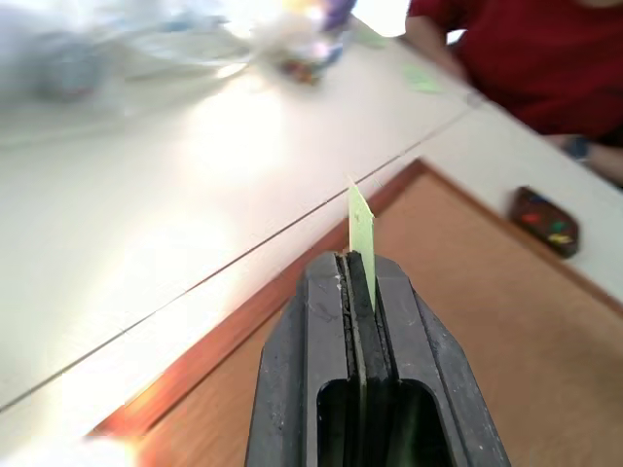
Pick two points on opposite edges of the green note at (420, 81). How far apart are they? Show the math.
True span ~ 7.2 cm
Endpoints: (404, 71), (438, 93)
Apparent span = sqrt((438 - 404)**2 + (93 - 71)**2) = 40 px
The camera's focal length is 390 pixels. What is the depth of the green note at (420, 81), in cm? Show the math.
Distance = focal length * true span / apparent span = 390 * 7.2 / 40 = 70.2 cm
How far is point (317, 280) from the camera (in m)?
0.078
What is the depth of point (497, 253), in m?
0.384
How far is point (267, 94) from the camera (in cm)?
45.3
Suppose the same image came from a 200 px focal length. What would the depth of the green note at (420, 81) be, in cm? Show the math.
Distance = focal length * true span / apparent span = 200 * 7.2 / 40 = 36.0 cm
